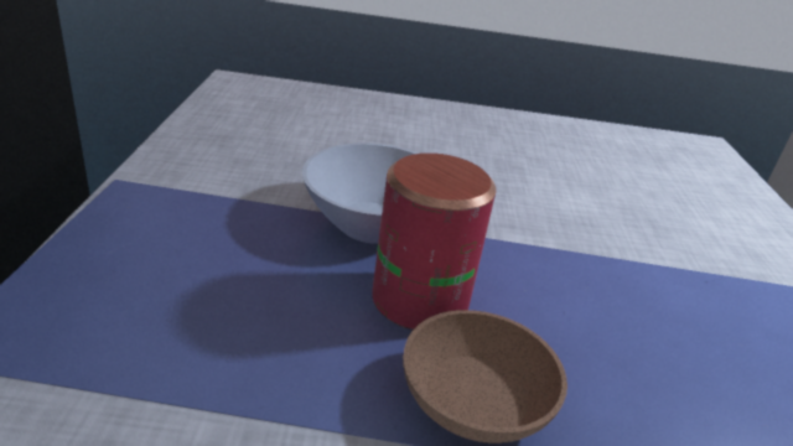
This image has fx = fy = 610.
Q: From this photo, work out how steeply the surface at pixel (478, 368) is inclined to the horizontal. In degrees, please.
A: 0 deg
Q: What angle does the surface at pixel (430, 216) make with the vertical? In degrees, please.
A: 0 deg
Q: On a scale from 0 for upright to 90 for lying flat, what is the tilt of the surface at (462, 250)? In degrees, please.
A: 0 deg
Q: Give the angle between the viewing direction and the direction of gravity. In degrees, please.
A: 58 deg
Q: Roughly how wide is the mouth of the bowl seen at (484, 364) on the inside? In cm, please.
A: 9 cm
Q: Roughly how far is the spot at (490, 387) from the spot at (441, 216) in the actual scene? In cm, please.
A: 11 cm
